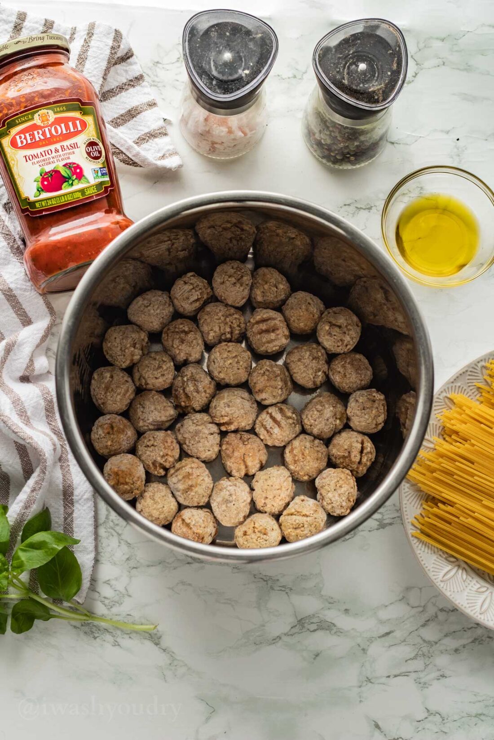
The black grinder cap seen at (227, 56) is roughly seven centimetres across.
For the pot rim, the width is twenty-three centimetres.
